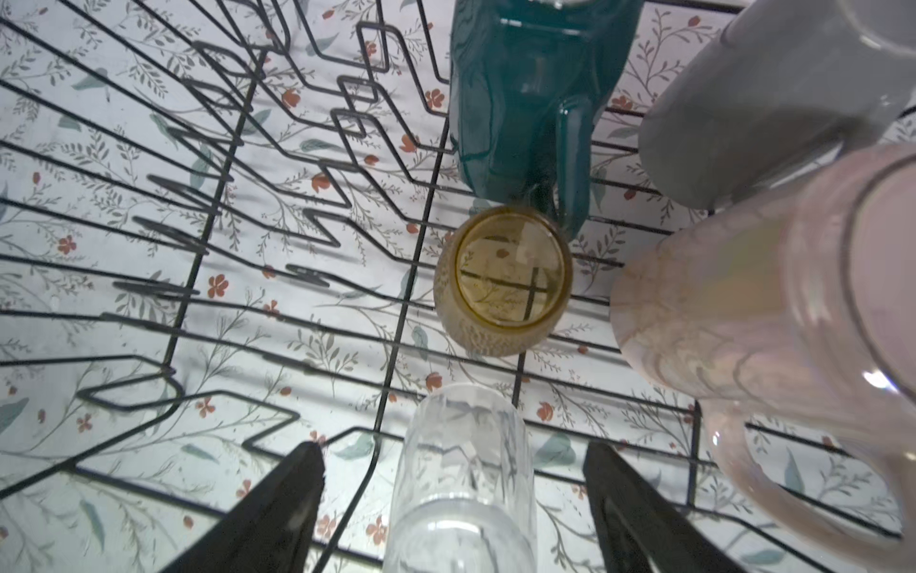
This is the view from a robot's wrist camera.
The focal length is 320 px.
Does a push to the left in the image carry the dark teal mug at column 539, row 56 away from or toward the pink mug at column 765, row 311?
Answer: away from
A curtain drawn sideways across the camera's view hides the pink mug at column 765, row 311 sooner than the dark teal mug at column 539, row 56. Was it drawn from the left or right?
Answer: right
